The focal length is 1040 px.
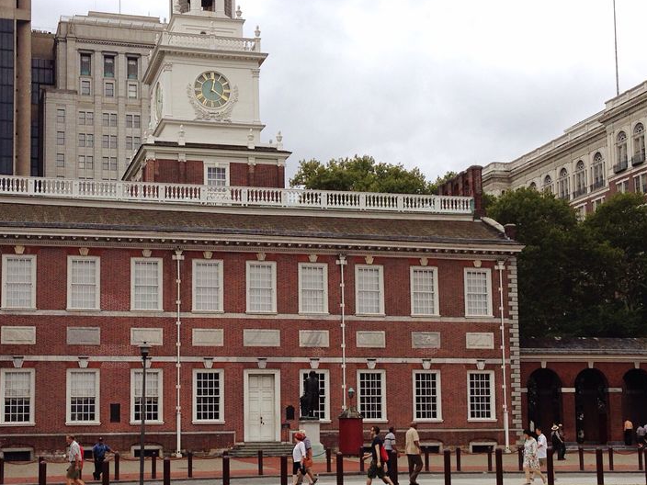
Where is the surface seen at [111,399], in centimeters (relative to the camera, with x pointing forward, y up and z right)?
(3906, -597, -808)

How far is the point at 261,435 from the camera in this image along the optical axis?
40768mm

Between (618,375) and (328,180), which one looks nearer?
(618,375)

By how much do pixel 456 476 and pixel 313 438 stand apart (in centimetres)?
718

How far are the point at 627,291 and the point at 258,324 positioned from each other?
31230 mm

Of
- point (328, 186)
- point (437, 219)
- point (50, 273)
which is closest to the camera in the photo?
point (50, 273)

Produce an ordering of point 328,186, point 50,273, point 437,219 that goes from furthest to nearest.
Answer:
point 328,186
point 437,219
point 50,273

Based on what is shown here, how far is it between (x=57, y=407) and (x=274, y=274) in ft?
33.1

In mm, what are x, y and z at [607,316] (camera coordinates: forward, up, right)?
(59070, -4169, 15853)

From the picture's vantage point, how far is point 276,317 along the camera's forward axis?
137 feet

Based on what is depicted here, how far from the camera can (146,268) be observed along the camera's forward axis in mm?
40550

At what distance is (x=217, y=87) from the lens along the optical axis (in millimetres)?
51752

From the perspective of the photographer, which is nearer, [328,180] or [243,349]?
[243,349]

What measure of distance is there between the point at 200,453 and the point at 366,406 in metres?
7.07

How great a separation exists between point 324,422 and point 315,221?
353 inches

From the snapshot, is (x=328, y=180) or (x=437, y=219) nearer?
(x=437, y=219)

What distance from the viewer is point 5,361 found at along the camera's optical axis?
3812cm

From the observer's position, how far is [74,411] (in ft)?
127

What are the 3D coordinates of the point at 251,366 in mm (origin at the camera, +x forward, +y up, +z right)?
(41046, -4907, -2865)

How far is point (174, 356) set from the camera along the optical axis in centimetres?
4008

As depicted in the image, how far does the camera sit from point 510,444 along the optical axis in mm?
43125

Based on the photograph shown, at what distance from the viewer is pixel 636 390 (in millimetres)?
50321

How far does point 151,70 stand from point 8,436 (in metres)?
22.9
